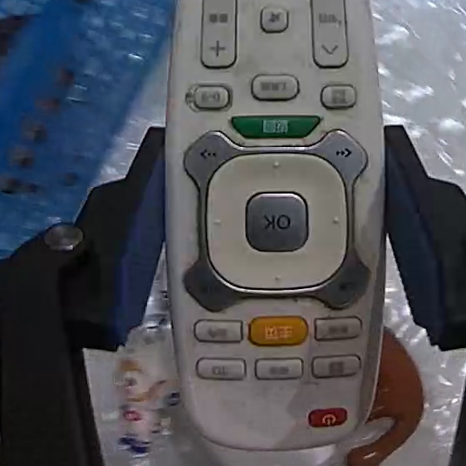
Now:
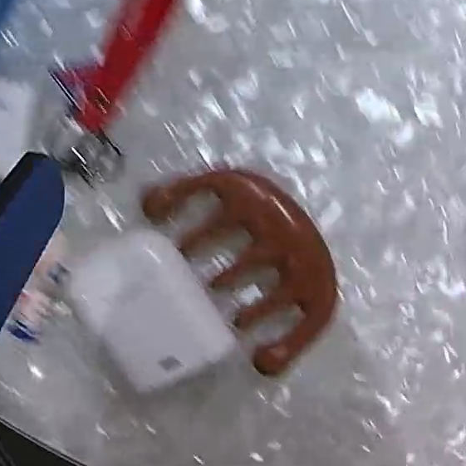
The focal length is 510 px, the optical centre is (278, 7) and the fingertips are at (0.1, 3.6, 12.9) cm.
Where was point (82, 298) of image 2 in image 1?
[195, 411]
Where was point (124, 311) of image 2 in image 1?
[234, 421]
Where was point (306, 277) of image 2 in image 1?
[398, 396]
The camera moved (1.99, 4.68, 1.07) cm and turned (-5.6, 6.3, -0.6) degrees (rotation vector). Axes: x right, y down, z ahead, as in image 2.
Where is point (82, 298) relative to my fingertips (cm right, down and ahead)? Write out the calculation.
Same point in image 1: (195, 411)
Lens distortion: too large to triangulate
Estimated depth ≈ 16.7 cm
Right of the camera ≈ -7.7 cm
Down from the camera ≈ 11.5 cm
Offset = (right, down, depth) - fingertips = (-7.7, 11.5, 16.7) - (0.1, 3.6, 12.9) = (-7.8, 7.9, 3.8) cm
Between the fingers? no
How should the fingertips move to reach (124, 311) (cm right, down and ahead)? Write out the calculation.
Same point in image 1: (234, 421)
Lens distortion: too large to triangulate
Estimated depth ≈ 16.5 cm
Right of the camera ≈ -5.9 cm
Down from the camera ≈ 11.7 cm
Offset = (right, down, depth) - fingertips = (-5.9, 11.7, 16.5) - (0.1, 3.6, 12.9) = (-6.0, 8.1, 3.6) cm
Between the fingers? no
